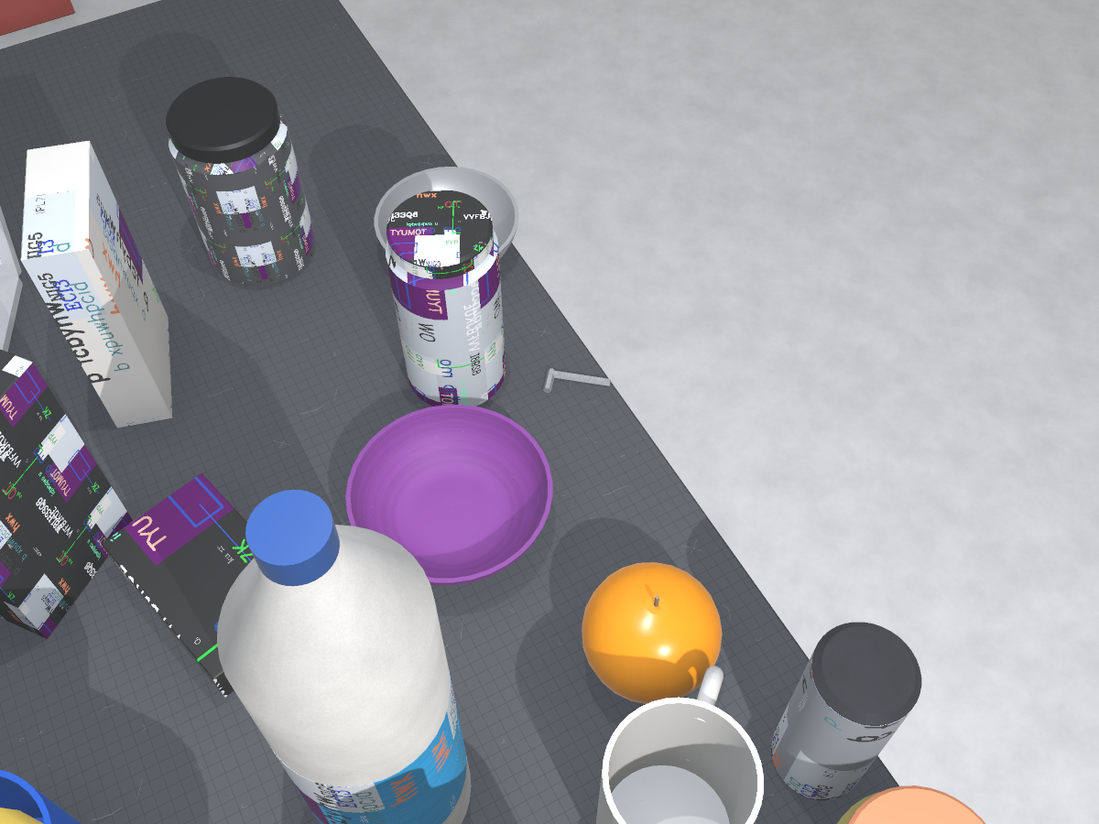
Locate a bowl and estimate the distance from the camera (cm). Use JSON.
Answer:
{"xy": [453, 490], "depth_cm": 75.4}

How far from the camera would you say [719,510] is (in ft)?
5.245

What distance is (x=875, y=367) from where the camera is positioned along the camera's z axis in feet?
5.716

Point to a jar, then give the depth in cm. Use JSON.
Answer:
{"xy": [447, 297], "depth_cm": 68.9}

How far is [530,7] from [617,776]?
192.6cm

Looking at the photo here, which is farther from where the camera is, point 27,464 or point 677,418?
point 677,418

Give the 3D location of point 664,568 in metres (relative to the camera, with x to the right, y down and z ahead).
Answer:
(0.067, 0.091, 0.652)

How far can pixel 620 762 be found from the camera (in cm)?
60.6

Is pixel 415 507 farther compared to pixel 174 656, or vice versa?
pixel 415 507

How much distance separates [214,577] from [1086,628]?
1.237 m

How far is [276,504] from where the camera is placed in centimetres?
39.5

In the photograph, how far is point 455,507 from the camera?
746mm

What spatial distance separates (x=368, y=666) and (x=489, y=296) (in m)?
0.335

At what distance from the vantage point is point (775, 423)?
1683 millimetres

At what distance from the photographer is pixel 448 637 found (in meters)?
0.698

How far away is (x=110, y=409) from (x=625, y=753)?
42.4cm

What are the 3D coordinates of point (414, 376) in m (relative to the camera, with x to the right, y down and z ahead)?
(-0.093, -0.024, 0.776)

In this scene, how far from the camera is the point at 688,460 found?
64.85 inches

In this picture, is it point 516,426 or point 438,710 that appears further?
point 516,426
